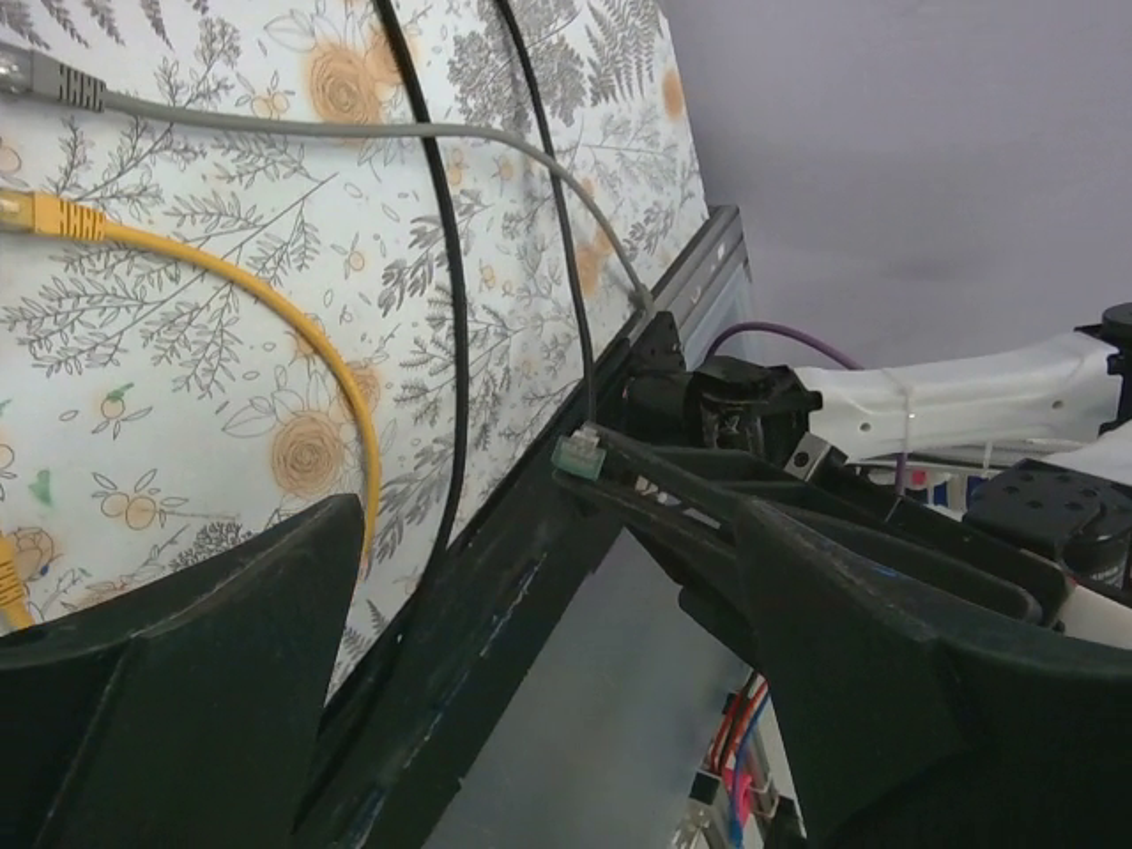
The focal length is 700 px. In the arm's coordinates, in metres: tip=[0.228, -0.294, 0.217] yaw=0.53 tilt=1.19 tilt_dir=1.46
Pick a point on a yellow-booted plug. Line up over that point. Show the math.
Yellow-booted plug: pixel (38, 213)
Where the gripper would land: (116, 466)
Gap right in the image ≈ -0.030 m
Gap up in the image ≈ 0.085 m
Image right, in the arm's axes = (cos(yaw), sin(yaw)) = (cos(0.53), sin(0.53)) = (0.863, 0.506)
Image up, in the arm's axes = (-sin(yaw), cos(yaw)) = (-0.506, 0.863)
Move = gap right * image right + gap up * image up = -0.030 * (0.863, 0.506) + 0.085 * (-0.506, 0.863) = (-0.069, 0.058) m
Goal = tip + move = (0.228, -0.294) + (-0.069, 0.058) = (0.159, -0.236) m
Length of the move = sqrt((-0.069)^2 + 0.058^2) = 0.090 m
Lined up before moving (within 0.02 m)? 0.090 >= 0.02, so no
